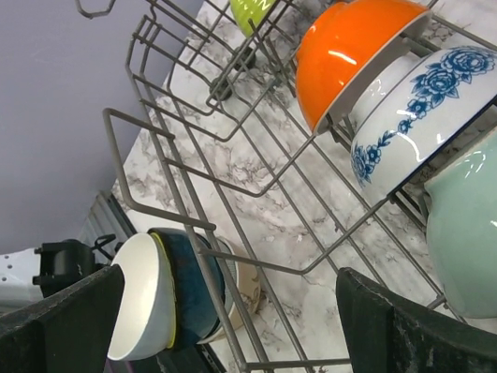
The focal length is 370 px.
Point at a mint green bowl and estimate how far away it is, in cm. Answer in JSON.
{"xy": [483, 219], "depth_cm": 16.3}
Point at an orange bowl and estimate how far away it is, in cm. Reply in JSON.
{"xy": [354, 41], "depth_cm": 24.3}
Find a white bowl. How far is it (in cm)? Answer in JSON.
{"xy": [454, 83], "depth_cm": 18.7}
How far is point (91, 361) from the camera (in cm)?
11.9
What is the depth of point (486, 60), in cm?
19.1
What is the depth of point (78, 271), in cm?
51.6
